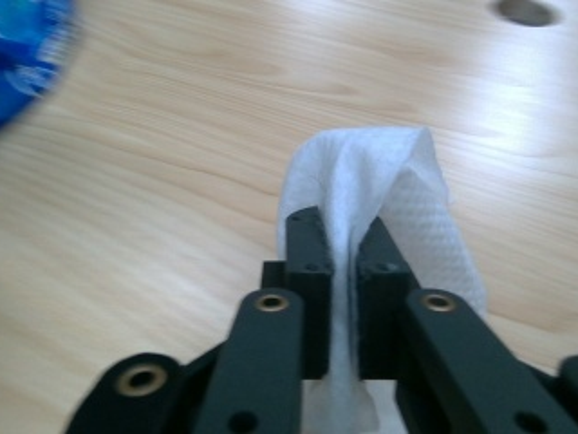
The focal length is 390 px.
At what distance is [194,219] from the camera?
0.181 meters

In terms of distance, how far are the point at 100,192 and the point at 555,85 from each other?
27.5 centimetres

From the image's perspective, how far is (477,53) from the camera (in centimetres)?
26.7

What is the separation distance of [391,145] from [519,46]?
0.239m

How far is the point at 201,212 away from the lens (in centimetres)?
18.4

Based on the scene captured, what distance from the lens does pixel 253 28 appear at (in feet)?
0.945

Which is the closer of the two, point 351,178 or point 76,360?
point 351,178

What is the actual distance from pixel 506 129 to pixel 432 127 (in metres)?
0.042

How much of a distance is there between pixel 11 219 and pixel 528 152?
10.21 inches

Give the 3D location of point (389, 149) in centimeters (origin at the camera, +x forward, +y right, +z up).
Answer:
(10.4, 2.7, 1.8)

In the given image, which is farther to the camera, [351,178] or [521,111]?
[521,111]

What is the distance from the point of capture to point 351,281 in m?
0.084

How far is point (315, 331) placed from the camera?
7.8 cm

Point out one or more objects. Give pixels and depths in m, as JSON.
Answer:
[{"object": "folded white tissue", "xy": [387, 190], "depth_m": 0.097}]

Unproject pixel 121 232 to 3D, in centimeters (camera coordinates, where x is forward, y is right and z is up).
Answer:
(17.7, -7.5, -0.7)

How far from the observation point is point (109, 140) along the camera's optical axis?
0.214 metres

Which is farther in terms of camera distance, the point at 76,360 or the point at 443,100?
the point at 443,100

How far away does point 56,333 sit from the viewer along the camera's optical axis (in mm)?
149
